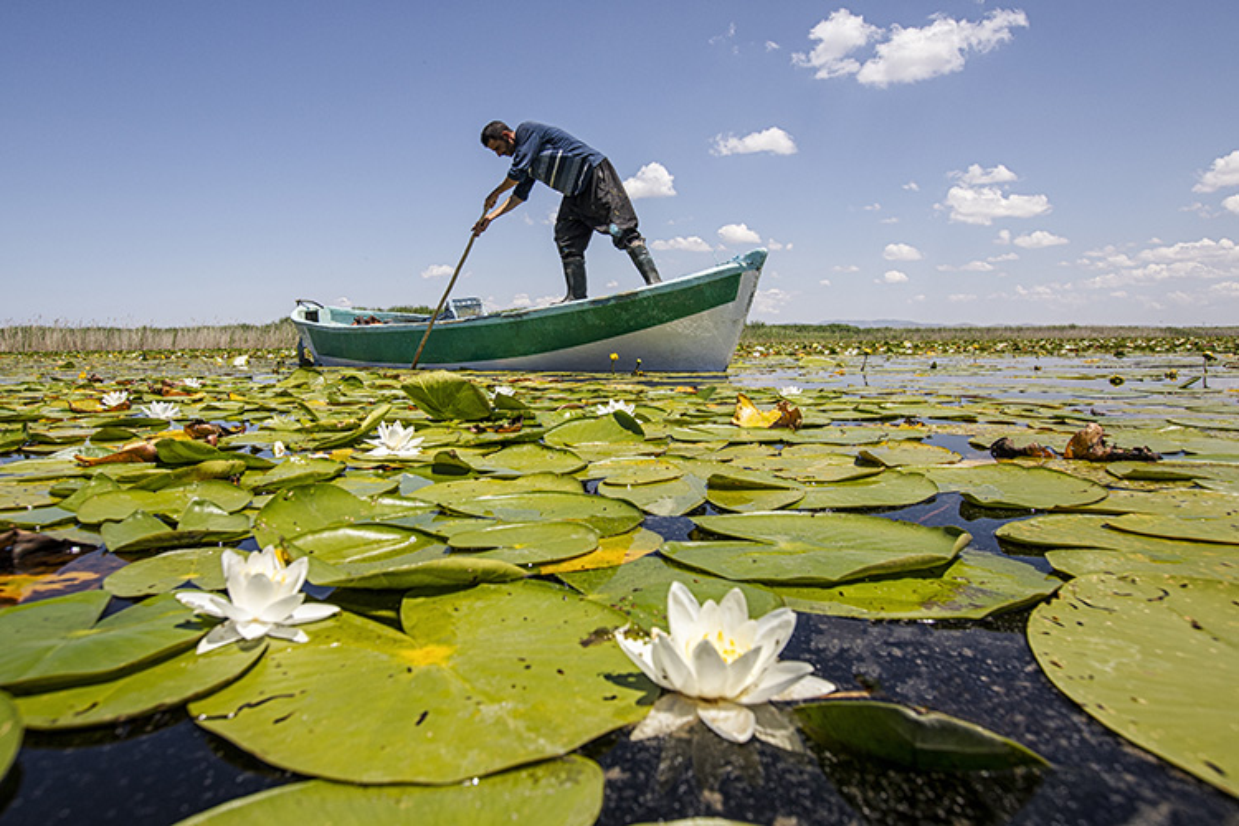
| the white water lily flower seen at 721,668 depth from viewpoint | 0.383 meters |
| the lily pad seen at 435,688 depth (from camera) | 0.400 meters |
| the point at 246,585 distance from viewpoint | 0.417 meters |
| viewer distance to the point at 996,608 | 0.441 meters |
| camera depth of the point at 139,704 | 0.391 meters |
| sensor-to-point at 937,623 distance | 0.440 meters |
